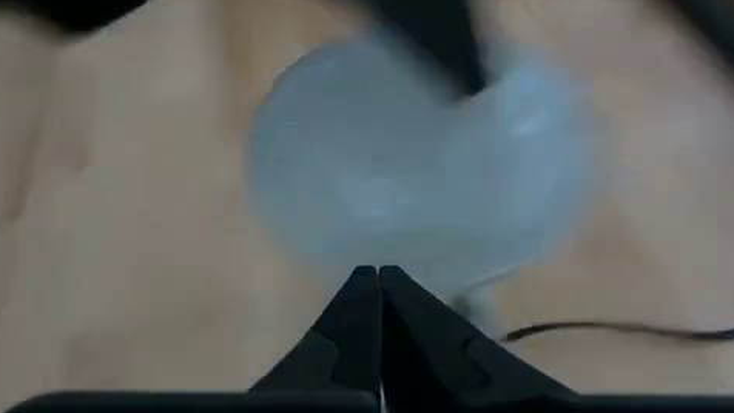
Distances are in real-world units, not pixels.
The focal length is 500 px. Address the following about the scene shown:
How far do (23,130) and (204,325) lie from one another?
9.21 inches

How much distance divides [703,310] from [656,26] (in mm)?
236

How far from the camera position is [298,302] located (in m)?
0.290

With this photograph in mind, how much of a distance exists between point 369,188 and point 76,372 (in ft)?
0.800

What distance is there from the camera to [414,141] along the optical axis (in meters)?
0.118

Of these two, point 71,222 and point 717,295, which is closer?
point 717,295

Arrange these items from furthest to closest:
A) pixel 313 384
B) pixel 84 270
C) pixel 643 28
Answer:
1. pixel 643 28
2. pixel 84 270
3. pixel 313 384

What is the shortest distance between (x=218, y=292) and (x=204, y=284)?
1.1 centimetres

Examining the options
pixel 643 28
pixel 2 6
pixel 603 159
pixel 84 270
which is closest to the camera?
pixel 84 270

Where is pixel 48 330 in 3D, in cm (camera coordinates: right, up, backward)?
(-18.8, -7.4, -28.3)

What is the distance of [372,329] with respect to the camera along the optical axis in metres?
0.076

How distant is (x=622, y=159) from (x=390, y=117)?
0.890 ft

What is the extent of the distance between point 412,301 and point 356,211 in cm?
3.4

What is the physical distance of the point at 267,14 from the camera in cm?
43.4

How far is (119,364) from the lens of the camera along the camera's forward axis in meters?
0.272

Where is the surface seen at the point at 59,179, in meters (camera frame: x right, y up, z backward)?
(-0.222, 0.019, -0.344)

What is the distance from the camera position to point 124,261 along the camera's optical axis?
1.007 ft

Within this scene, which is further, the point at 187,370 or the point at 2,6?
the point at 2,6

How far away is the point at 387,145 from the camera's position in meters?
0.117

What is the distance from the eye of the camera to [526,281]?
0.293m

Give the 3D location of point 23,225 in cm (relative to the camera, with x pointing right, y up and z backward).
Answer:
(-23.4, -1.3, -32.4)

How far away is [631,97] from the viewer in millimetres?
366

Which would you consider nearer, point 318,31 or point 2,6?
point 318,31
